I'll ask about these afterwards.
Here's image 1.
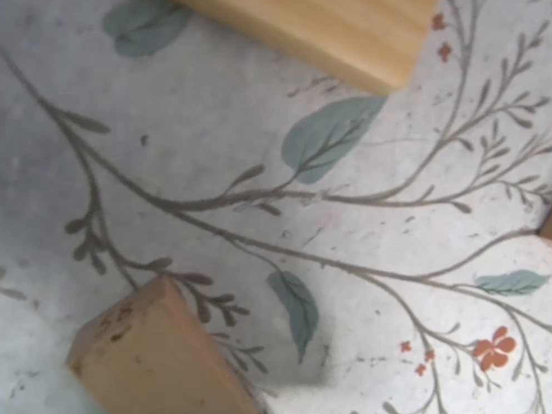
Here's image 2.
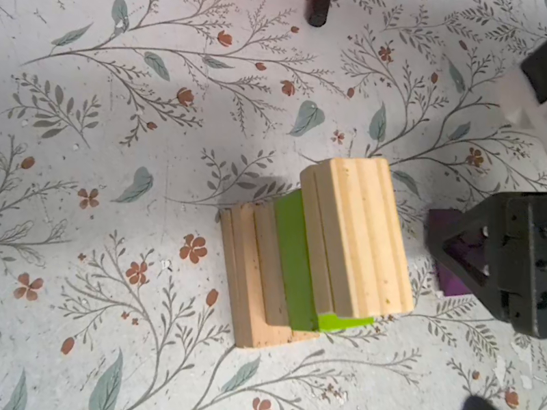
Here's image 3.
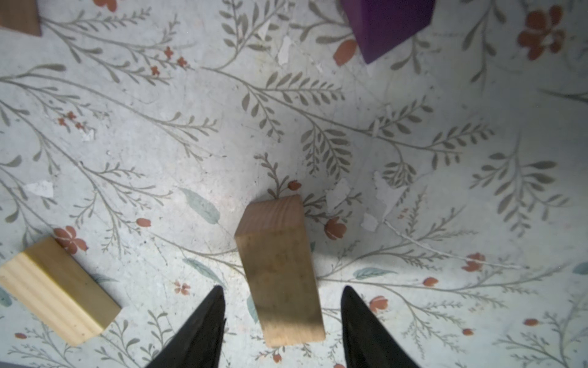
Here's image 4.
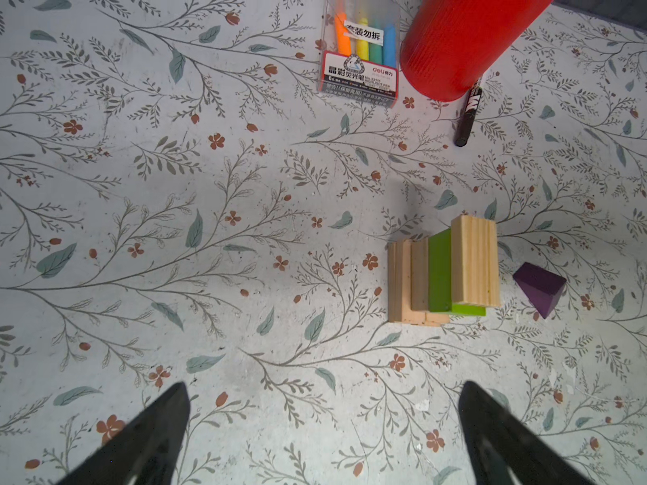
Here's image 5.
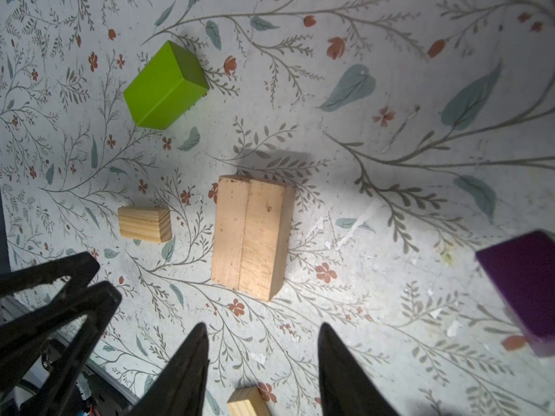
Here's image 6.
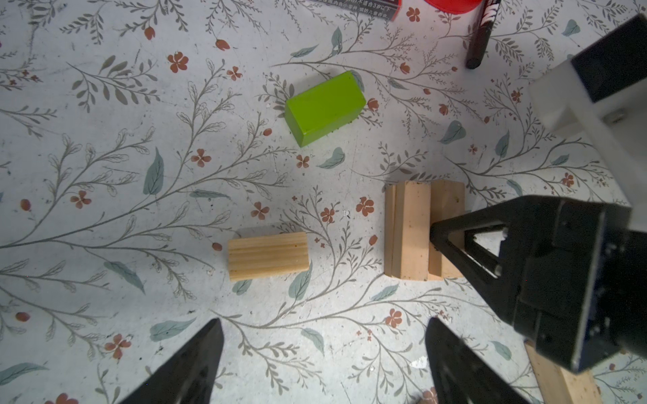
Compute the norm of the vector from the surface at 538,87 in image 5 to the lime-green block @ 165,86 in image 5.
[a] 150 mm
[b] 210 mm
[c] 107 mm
b

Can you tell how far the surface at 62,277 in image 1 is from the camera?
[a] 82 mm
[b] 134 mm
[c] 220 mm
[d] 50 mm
a

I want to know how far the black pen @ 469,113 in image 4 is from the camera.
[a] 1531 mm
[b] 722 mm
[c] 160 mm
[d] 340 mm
d

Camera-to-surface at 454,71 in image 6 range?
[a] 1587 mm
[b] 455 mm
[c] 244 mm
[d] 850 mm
c

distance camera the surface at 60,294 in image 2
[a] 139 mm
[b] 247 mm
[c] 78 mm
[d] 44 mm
b

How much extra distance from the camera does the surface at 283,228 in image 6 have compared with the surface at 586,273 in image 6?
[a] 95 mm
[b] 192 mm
a

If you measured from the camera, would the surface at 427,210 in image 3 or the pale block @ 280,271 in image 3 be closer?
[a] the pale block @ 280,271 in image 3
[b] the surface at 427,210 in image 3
a

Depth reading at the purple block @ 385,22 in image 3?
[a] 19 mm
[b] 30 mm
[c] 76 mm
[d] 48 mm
c

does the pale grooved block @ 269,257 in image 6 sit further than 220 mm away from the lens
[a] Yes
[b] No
b

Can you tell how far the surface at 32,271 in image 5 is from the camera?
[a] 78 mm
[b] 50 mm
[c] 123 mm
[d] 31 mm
c

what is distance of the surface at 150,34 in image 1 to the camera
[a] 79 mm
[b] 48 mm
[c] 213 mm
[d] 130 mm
a

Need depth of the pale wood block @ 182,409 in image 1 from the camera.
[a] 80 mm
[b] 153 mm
a

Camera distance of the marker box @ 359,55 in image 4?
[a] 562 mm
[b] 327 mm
b

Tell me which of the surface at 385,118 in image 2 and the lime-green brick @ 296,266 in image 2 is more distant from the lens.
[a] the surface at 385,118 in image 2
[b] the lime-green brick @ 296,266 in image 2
a

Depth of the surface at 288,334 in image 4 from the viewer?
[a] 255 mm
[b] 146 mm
a

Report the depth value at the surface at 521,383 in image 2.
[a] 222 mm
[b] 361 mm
b

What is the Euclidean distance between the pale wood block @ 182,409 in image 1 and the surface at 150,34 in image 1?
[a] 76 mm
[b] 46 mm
a

